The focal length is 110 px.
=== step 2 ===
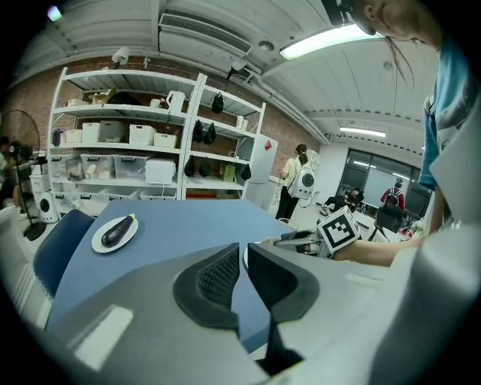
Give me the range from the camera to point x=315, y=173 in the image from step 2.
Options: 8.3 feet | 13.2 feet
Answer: 13.2 feet
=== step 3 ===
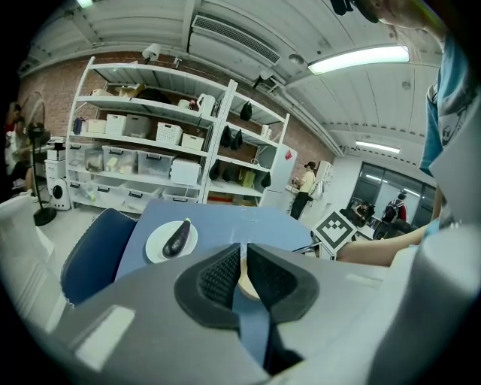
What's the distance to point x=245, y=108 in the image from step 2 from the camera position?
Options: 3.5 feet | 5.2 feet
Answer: 5.2 feet
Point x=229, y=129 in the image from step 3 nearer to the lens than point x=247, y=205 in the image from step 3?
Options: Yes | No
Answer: Yes
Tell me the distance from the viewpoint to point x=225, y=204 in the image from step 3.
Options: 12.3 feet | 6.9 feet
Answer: 6.9 feet
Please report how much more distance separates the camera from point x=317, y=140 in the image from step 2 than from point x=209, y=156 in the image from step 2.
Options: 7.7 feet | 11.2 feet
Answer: 7.7 feet
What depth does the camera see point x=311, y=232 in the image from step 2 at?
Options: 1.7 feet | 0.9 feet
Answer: 0.9 feet
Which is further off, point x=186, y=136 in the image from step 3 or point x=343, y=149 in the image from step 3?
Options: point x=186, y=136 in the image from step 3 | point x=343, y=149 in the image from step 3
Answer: point x=343, y=149 in the image from step 3
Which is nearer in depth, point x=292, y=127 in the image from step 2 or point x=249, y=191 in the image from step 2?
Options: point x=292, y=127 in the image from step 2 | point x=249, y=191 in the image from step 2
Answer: point x=249, y=191 in the image from step 2
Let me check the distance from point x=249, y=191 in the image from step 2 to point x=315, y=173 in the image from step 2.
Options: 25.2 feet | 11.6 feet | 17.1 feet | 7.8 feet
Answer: 11.6 feet
